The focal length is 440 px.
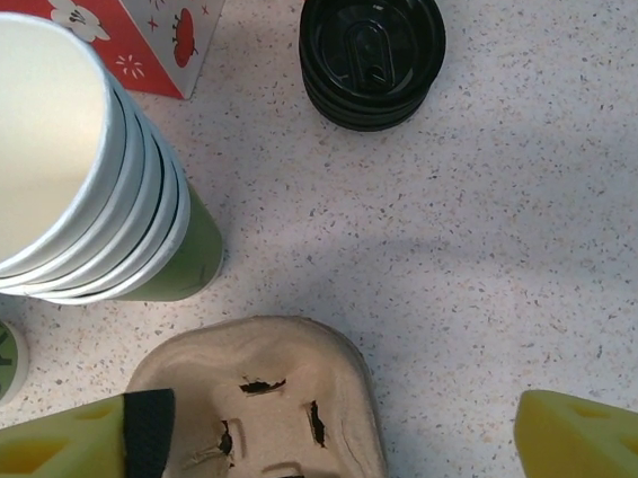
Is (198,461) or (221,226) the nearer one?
(198,461)

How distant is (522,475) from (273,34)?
34.7 cm

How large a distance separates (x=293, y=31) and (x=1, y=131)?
0.746 ft

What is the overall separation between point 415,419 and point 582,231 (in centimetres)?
16.5

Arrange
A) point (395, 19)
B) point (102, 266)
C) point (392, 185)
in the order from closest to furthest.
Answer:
point (102, 266), point (395, 19), point (392, 185)

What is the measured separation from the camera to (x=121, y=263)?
0.168m

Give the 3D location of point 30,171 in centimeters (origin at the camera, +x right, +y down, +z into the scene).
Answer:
(-12.6, -2.9, 19.7)

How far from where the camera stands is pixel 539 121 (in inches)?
12.10

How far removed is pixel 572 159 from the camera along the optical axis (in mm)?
298

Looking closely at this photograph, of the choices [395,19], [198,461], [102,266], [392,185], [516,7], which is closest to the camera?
[102,266]

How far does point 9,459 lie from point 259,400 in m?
0.153

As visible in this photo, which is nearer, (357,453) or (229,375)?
(357,453)

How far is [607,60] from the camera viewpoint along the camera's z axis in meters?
0.315

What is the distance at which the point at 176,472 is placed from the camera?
18.4 cm

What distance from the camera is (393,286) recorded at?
0.939 ft

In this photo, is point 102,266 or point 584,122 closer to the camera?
point 102,266

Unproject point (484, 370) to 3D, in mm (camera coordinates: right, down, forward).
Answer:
(103, 82, 268)

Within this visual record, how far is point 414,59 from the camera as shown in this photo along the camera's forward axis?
0.273m

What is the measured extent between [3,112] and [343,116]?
7.16 inches

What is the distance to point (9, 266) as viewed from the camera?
0.413ft

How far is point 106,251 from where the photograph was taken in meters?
0.153

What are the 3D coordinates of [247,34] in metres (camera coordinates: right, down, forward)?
(-0.055, -0.158, 0.344)

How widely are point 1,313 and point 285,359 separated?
22.5 centimetres
